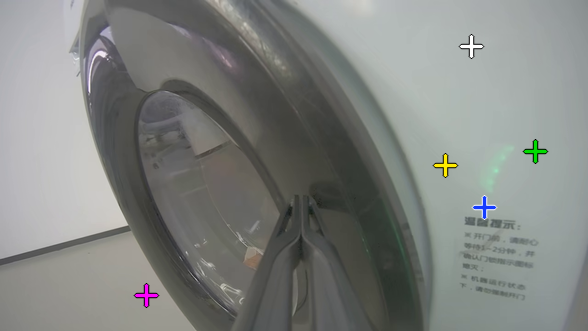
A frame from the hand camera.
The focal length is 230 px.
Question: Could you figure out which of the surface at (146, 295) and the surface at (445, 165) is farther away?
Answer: the surface at (146, 295)

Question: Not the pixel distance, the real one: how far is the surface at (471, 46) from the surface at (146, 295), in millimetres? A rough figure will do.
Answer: 1094 mm

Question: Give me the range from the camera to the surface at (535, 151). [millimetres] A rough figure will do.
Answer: 76 mm

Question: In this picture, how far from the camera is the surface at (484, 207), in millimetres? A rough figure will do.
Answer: 89 mm

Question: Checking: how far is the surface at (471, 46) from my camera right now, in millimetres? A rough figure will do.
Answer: 78 mm

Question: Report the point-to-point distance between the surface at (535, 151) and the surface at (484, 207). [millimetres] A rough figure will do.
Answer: 27 mm

